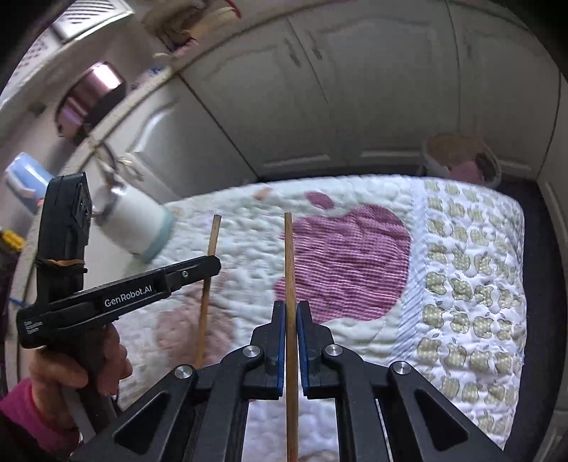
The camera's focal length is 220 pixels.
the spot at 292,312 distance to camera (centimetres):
11.9
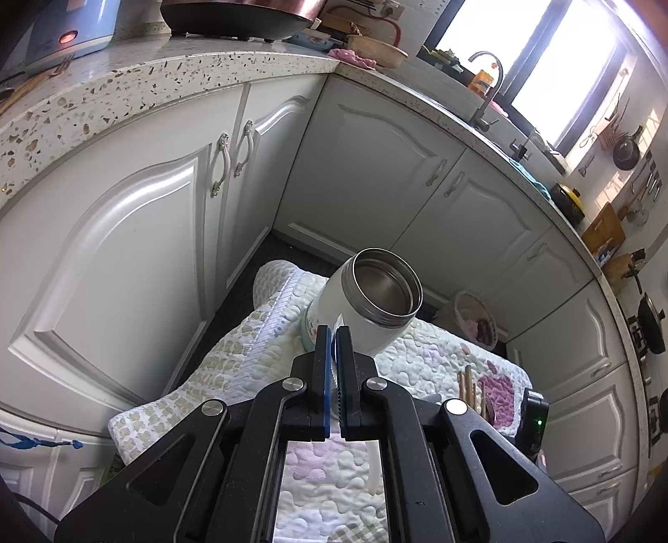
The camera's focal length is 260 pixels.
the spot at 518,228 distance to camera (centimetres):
73.7
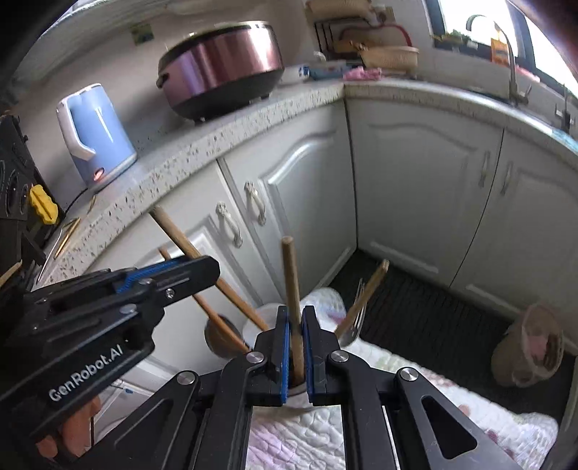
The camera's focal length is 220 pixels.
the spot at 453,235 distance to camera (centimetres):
59.4
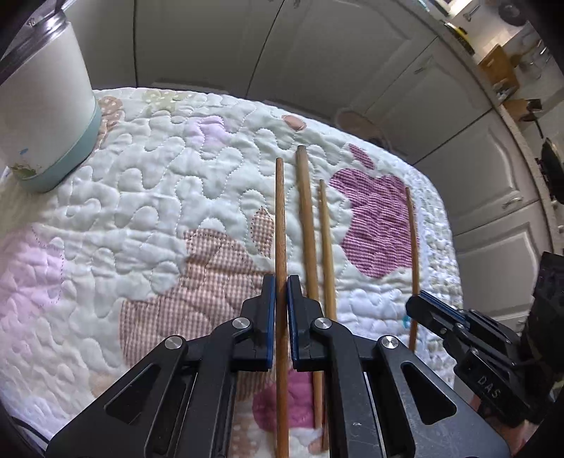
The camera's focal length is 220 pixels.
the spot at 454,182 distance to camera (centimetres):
75.3
